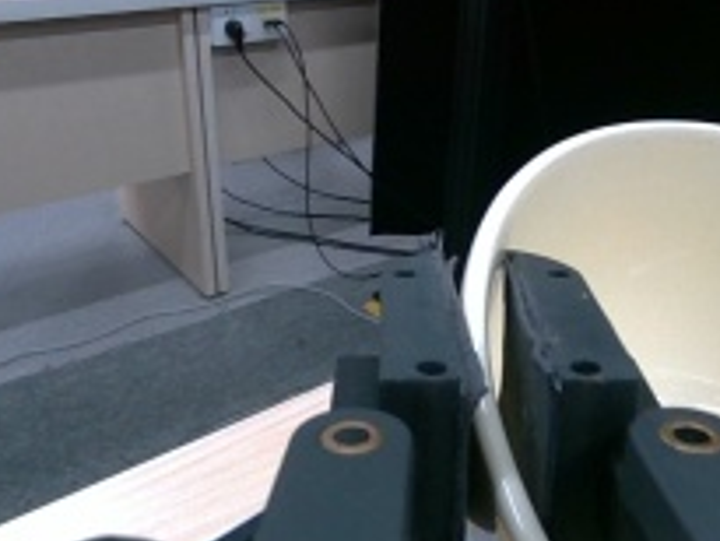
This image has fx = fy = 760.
Operator: I need the actual distance from pixel (156, 68) to pixel (152, 402), not the on-screen one. Measure in meters. Digits only.
Robot: 0.65
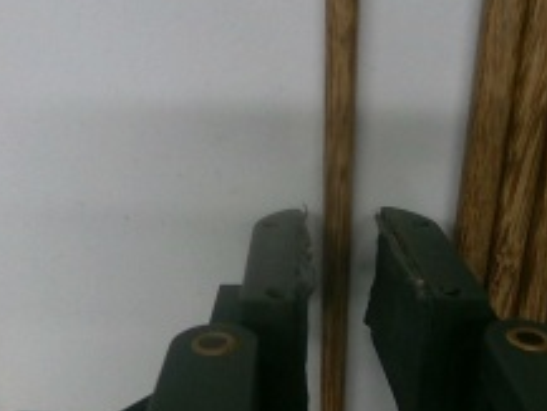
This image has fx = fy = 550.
Operator: I need the actual distance from pixel (417, 387) to pixel (422, 114), not the on-screen one. Measure in meters. Digits only.
Robot: 0.05
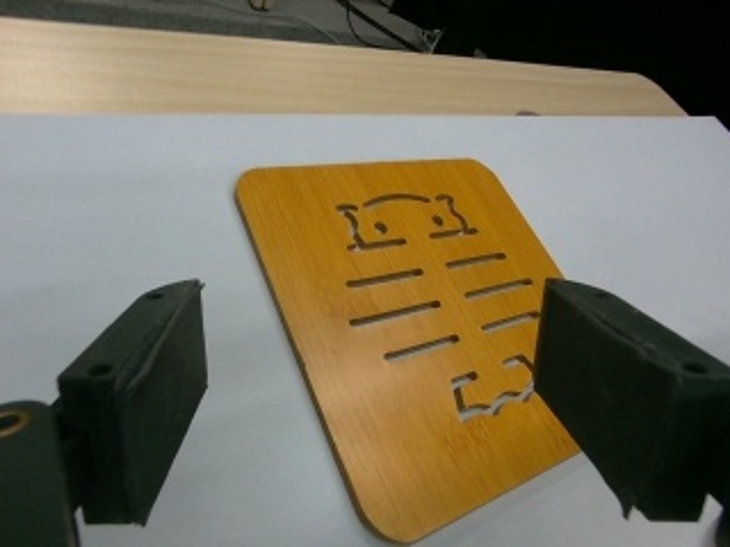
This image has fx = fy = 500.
Operator: I need the actual distance from pixel (544, 194) to pixel (347, 491), not the on-screen one. Measure in meters. Digits only.
Robot: 0.20
